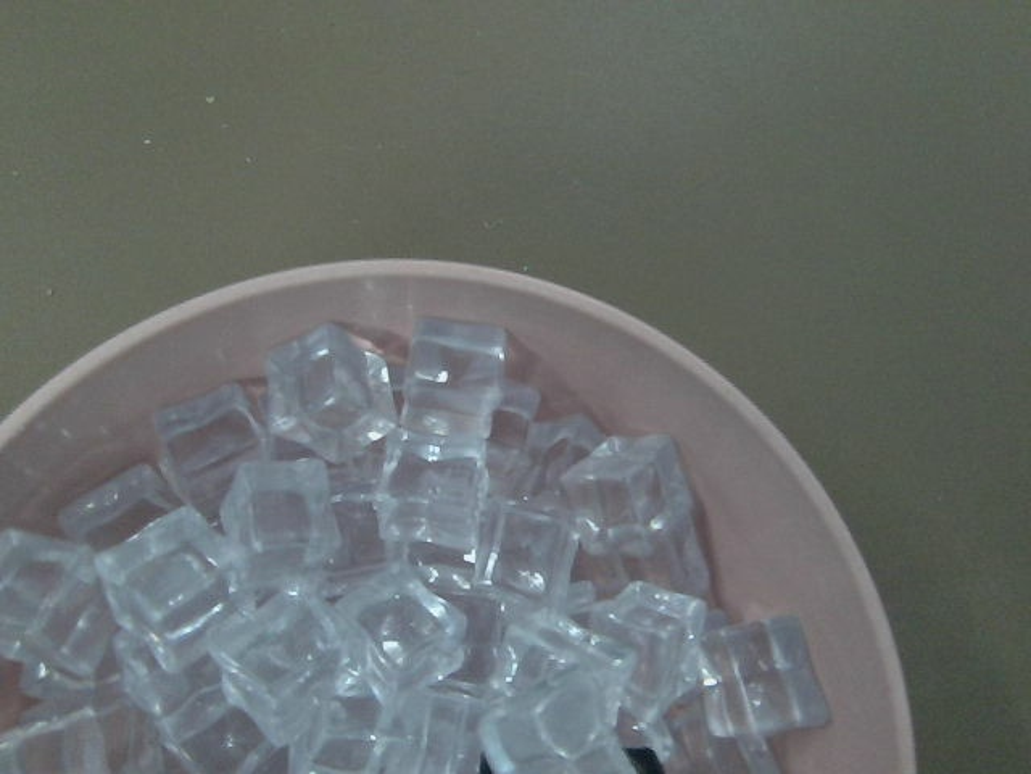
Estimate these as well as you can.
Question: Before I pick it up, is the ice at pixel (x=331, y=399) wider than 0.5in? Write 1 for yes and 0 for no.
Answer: 1

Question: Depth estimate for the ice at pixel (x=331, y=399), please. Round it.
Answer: 7in

